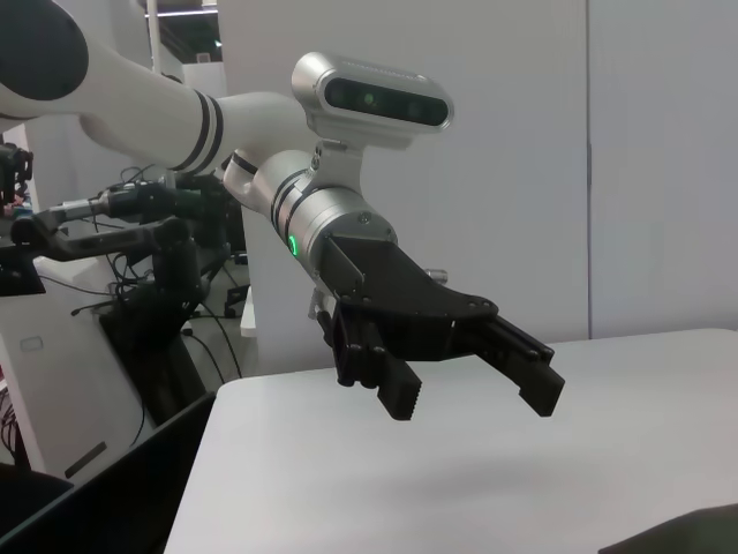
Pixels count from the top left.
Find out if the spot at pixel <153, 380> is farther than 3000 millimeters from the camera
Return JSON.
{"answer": false}

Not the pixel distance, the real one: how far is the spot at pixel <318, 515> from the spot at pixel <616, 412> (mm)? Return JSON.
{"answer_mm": 285}

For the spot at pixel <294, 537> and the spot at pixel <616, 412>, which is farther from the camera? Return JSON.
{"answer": "spot at pixel <616, 412>"}

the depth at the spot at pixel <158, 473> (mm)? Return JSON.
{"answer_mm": 662}

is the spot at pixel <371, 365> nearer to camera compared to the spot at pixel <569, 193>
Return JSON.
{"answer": true}

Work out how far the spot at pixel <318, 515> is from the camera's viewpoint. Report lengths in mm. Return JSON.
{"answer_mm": 493}

